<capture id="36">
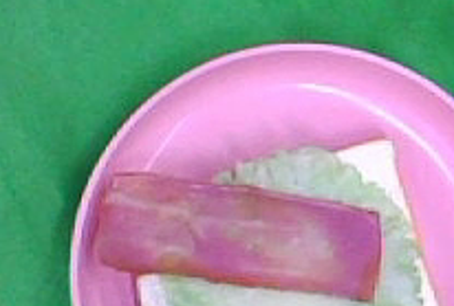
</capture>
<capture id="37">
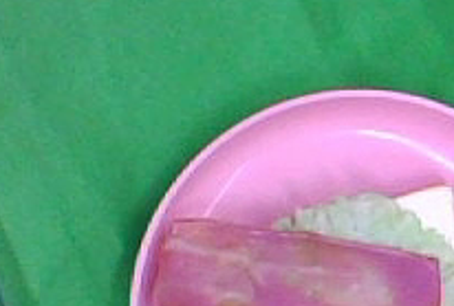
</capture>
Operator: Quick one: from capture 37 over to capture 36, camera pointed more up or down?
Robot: Down
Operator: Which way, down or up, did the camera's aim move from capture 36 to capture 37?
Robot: Up
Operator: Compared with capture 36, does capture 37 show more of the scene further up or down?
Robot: Up
